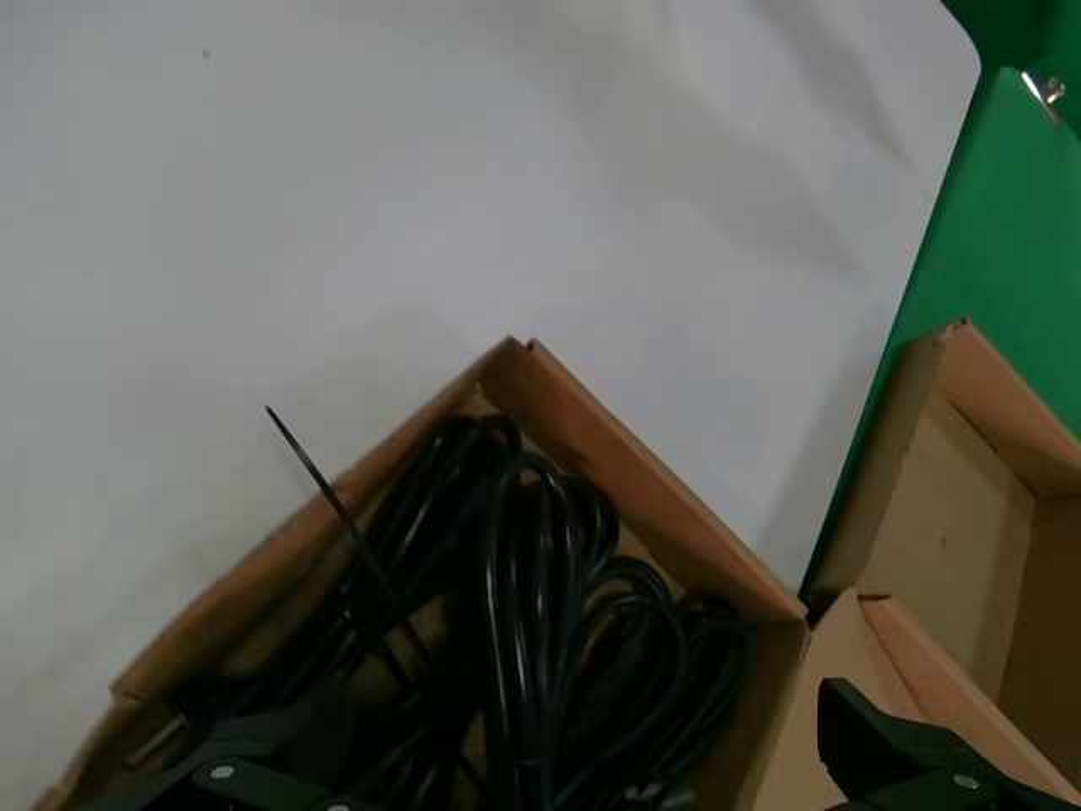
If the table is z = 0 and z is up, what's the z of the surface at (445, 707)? 21 millimeters
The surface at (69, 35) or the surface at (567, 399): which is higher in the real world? The surface at (567, 399)
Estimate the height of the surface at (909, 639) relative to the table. 46 millimeters
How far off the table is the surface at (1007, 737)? 51 millimeters
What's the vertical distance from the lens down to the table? 276 millimeters
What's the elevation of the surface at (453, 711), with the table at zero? 21 millimeters
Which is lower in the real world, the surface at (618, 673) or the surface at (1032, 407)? The surface at (618, 673)
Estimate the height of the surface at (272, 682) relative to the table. 22 millimeters
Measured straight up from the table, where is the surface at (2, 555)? 0 millimeters
